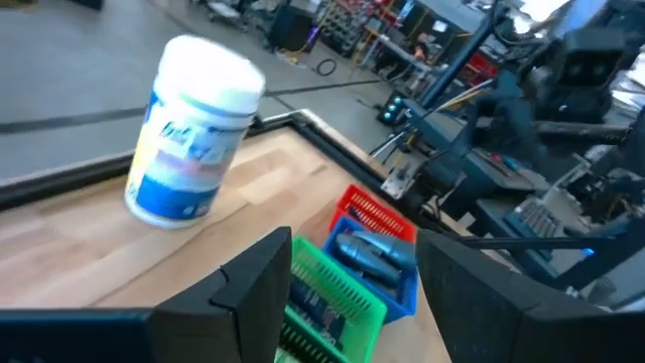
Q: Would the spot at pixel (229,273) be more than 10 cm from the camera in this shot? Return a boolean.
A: False
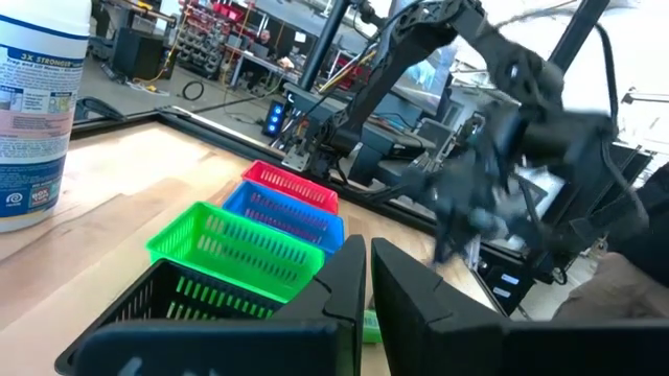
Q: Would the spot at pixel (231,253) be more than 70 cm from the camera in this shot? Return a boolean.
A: False
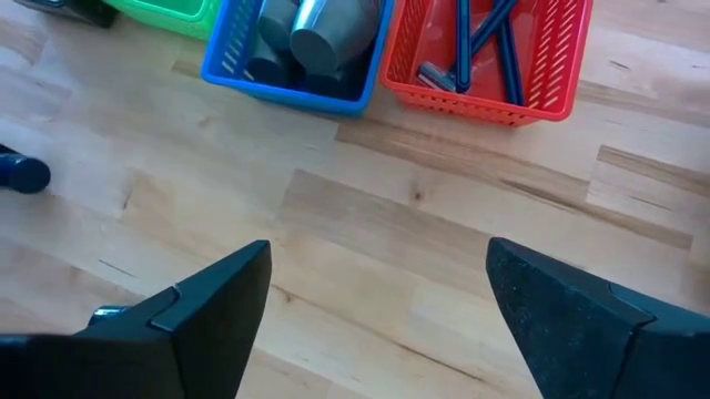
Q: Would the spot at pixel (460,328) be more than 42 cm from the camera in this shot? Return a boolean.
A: False
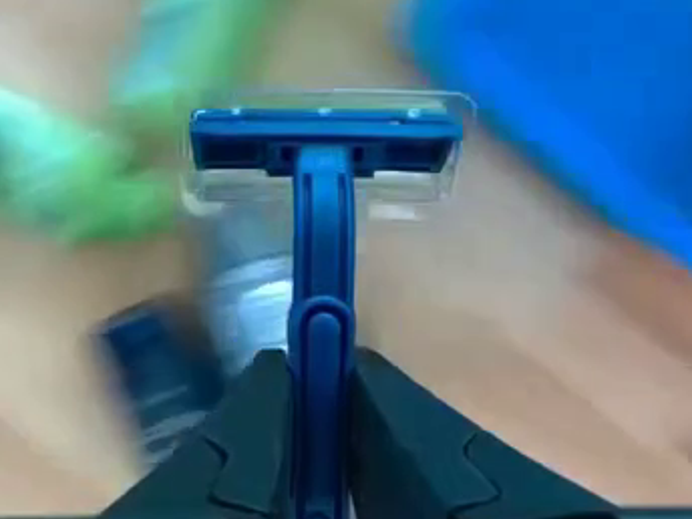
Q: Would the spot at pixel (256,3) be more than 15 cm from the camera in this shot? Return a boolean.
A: True
